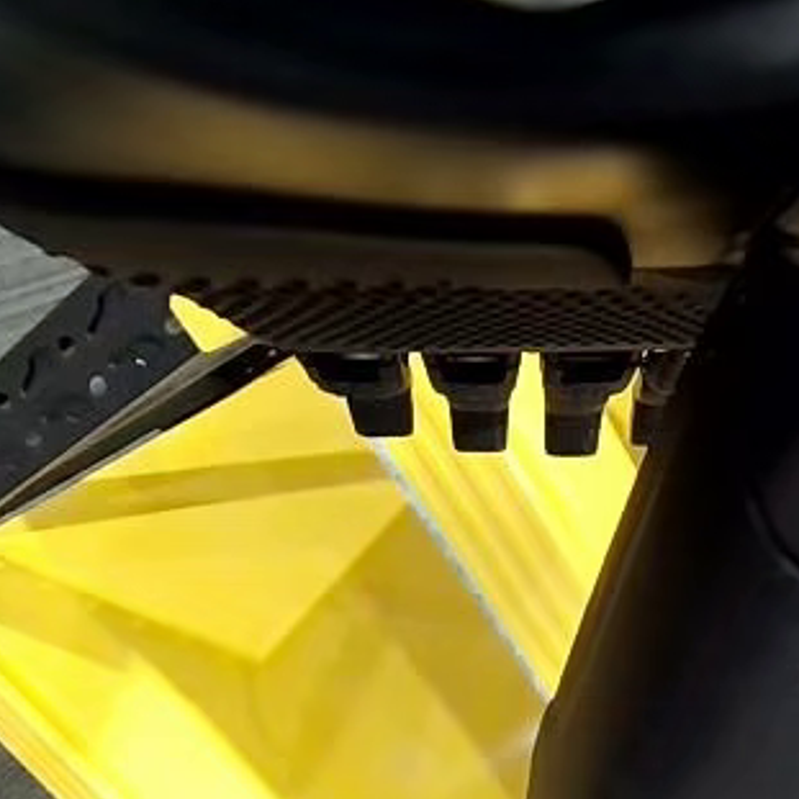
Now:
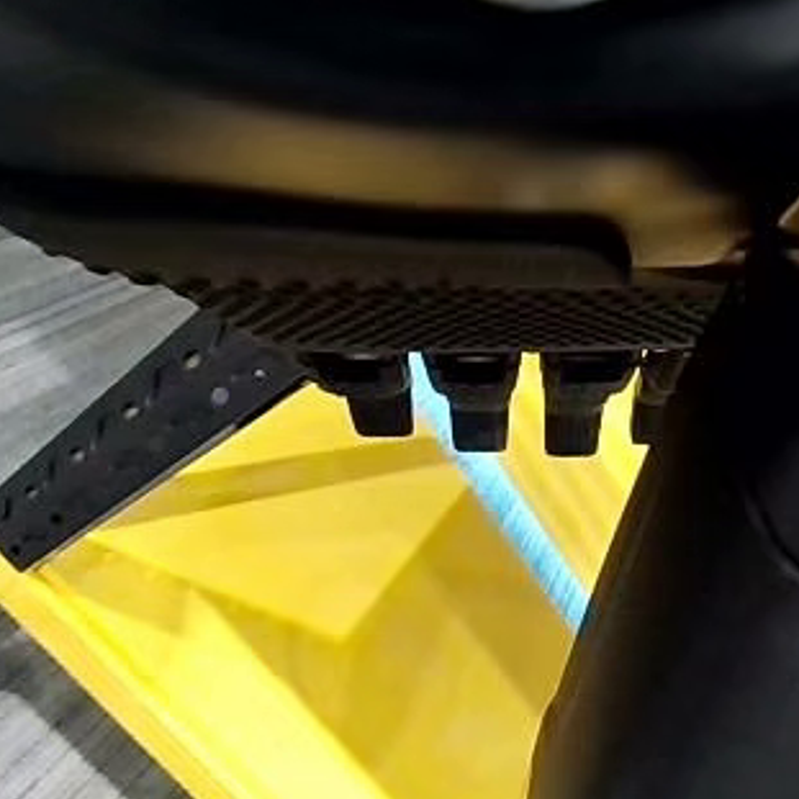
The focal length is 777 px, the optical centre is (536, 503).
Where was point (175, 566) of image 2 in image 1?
[74, 578]
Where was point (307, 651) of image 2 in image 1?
[222, 672]
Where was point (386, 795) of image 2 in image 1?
out of view
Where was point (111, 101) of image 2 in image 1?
on the gripper
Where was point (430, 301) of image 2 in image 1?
on the gripper
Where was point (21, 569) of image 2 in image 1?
out of view
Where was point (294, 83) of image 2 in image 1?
on the gripper
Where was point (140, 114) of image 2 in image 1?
on the gripper
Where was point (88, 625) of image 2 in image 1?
out of view
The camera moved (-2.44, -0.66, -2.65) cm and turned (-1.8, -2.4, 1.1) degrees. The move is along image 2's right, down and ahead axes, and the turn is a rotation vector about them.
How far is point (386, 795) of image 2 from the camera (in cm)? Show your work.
Match in image 1: out of view, so can't triangulate
Estimated depth ~ 63.8 cm
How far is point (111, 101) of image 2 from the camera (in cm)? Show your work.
Match in image 1: it moves with the camera, so can't triangulate
Estimated depth ~ 4.4 cm
